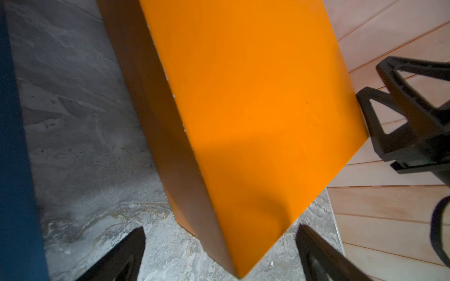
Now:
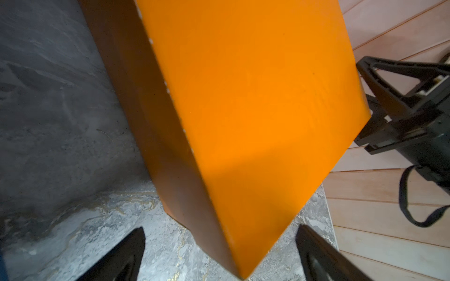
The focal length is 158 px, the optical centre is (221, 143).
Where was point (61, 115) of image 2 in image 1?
[95, 136]
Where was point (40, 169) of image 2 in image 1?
[76, 181]
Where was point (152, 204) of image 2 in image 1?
[164, 214]
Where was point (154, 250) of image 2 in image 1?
[165, 257]
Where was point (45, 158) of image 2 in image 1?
[80, 173]
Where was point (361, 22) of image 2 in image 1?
[361, 44]
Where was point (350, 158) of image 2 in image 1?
[358, 173]
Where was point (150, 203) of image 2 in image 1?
[163, 213]
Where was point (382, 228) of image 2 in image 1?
[395, 248]
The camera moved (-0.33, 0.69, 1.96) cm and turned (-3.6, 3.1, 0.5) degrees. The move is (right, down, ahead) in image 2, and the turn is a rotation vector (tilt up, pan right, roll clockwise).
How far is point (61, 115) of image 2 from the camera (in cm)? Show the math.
In image 1: (95, 136)
Lens distortion: small
Corrected for the turn = (95, 136) rotated by (3.6, -3.1, -0.5) degrees = (80, 127)
Disparity in x = 80 - 61 = 19 px
Pixels from centre = 80 - 221 = -141 px
Depth = (focal length * move right - pixels from centre * move ahead) / disparity = (158 * (-0.33) - (-141) * 1.96) / 19 = (-52.14 - (-276.36)) / 19 = 224.22 / 19 = 11.8 cm
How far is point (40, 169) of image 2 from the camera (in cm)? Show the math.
In image 1: (76, 181)
Lens distortion: small
Corrected for the turn = (76, 181) rotated by (3.6, -3.1, -0.5) degrees = (62, 174)
Disparity in x = 62 - 40 = 22 px
Pixels from centre = 62 - 221 = -159 px
Depth = (focal length * move right - pixels from centre * move ahead) / disparity = (158 * (-0.33) - (-159) * 1.96) / 22 = (-52.14 - (-311.64)) / 22 = 259.5 / 22 = 11.8 cm
